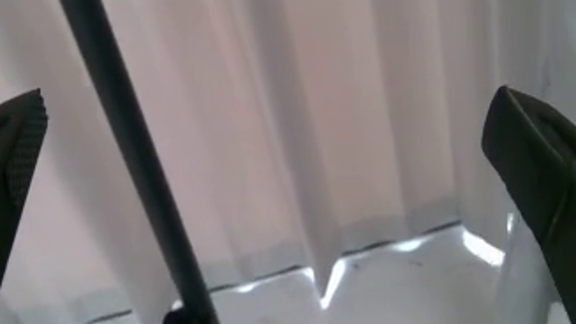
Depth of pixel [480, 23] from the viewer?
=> 1.120 meters.
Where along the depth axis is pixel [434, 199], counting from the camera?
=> 1.377 meters.
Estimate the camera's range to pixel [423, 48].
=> 1.145 meters.
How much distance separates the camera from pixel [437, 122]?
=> 1.252 meters.
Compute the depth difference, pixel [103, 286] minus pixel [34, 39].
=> 0.362 meters.
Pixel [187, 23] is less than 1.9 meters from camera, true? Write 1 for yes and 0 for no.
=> 1
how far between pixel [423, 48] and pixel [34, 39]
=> 0.738 meters.
